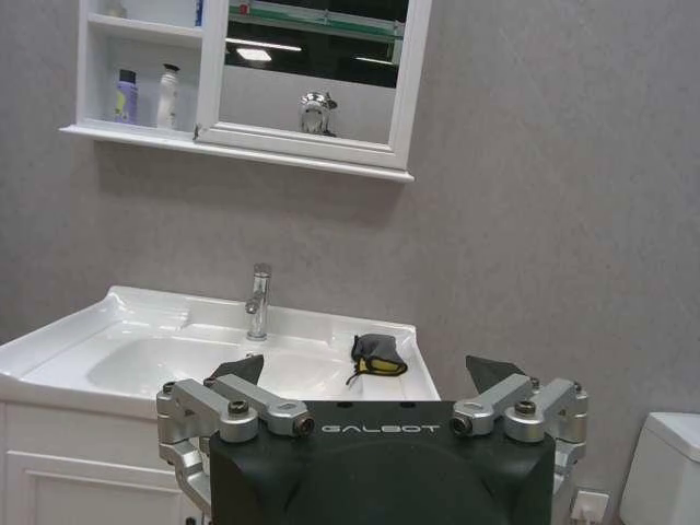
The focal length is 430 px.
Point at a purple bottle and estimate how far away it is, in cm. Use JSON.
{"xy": [127, 92], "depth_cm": 91.7}
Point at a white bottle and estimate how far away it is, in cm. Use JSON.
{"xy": [168, 82], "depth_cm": 91.9}
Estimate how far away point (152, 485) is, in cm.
67.0
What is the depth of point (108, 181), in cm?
101.6
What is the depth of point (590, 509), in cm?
110.9
